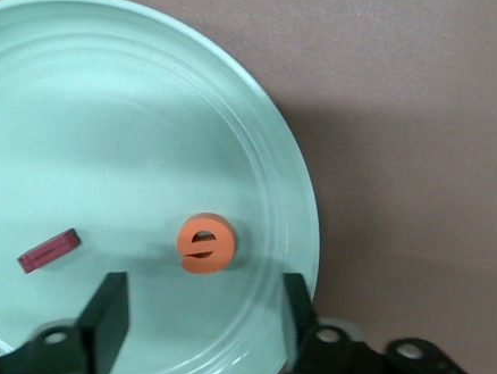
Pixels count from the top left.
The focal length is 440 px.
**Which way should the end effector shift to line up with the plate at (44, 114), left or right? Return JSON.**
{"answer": "left"}

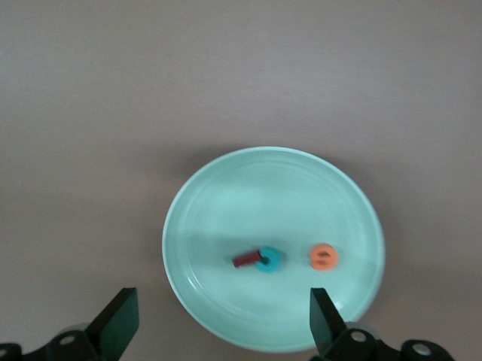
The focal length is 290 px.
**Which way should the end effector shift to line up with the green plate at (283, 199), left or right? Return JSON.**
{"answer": "right"}

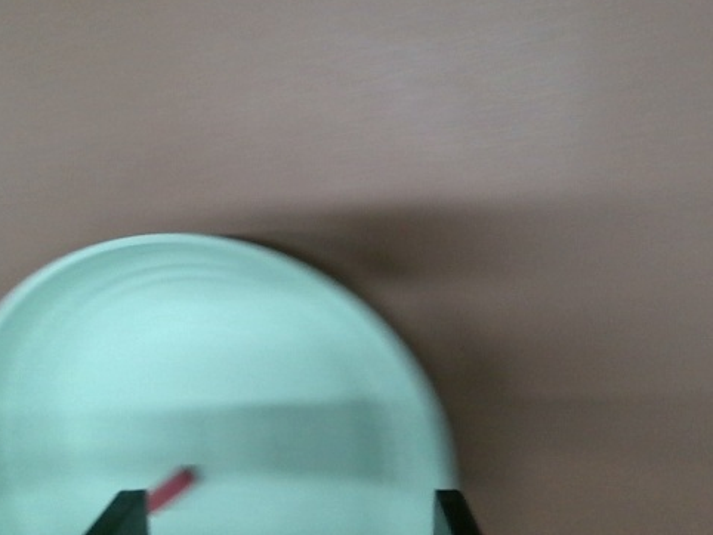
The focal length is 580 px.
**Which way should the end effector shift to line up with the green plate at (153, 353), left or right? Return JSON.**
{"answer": "left"}

